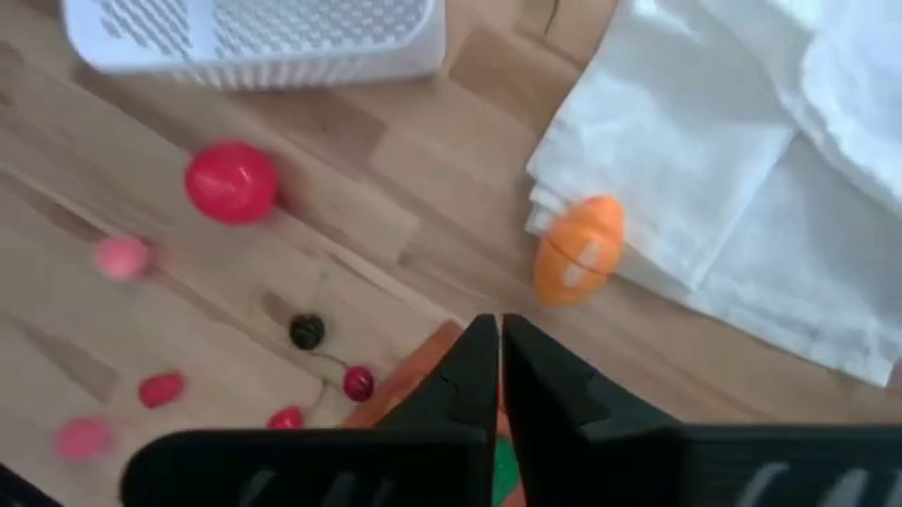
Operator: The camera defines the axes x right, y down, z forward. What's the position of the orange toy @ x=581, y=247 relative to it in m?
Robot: (0.068, -0.004, 0.255)
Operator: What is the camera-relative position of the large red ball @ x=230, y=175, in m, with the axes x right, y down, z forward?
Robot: (-0.142, -0.049, 0.281)
